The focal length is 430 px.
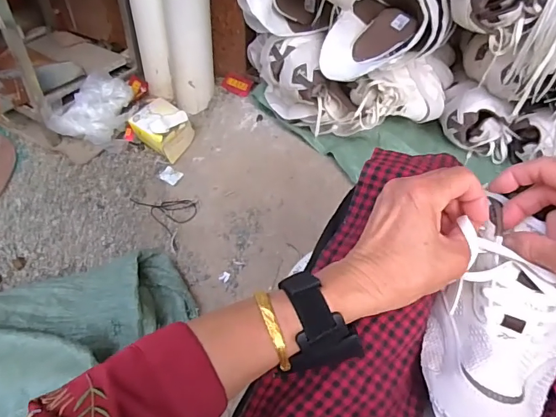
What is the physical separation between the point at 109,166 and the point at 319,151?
530 millimetres

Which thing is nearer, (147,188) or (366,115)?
(366,115)

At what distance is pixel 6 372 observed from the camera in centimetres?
65.2

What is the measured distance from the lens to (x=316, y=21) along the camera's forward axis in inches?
34.20

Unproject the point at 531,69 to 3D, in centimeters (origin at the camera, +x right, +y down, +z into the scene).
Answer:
(44.9, -24.6, 78.2)

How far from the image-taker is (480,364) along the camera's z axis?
33.4 centimetres

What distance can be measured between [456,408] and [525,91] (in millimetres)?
692

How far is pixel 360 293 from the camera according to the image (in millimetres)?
297

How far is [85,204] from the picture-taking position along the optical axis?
100.0 centimetres

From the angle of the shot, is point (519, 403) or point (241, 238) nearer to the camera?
point (519, 403)

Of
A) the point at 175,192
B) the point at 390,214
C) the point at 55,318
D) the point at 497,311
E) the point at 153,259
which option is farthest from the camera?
the point at 175,192

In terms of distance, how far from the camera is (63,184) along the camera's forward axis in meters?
1.04

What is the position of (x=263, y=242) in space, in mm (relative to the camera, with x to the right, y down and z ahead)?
(-33, 72, 921)

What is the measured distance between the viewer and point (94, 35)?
138.7cm

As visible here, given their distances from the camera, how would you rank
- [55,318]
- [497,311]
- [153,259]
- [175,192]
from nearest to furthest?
1. [497,311]
2. [55,318]
3. [153,259]
4. [175,192]

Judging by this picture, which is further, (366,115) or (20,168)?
(20,168)

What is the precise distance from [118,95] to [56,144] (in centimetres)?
21.9

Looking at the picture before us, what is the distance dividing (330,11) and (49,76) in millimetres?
709

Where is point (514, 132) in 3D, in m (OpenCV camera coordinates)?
(0.492, -0.158, 0.917)

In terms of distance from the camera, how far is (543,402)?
35.1 centimetres

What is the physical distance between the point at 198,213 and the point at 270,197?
17.2 centimetres

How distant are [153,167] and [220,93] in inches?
11.01

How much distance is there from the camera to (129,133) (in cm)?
111.1
